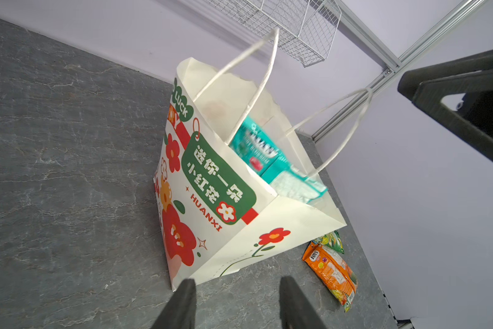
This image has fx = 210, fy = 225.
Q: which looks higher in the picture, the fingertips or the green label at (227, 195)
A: The green label at (227, 195).
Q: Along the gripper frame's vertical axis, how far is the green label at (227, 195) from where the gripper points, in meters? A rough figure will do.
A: Down 0.03 metres.
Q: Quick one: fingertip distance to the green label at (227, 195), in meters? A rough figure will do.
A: 0.12 metres.
